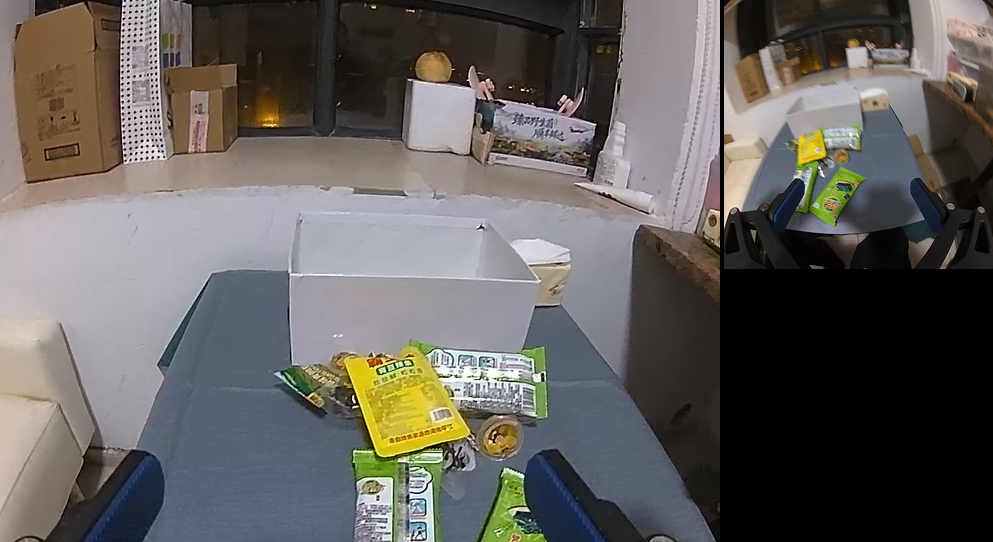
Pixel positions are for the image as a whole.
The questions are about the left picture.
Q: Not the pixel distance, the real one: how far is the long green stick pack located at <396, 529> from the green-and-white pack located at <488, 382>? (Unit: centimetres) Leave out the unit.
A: 18.9
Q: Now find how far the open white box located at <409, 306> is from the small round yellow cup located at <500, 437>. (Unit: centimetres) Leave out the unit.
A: 17.0
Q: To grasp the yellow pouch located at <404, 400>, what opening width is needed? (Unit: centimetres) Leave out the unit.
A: 8.6
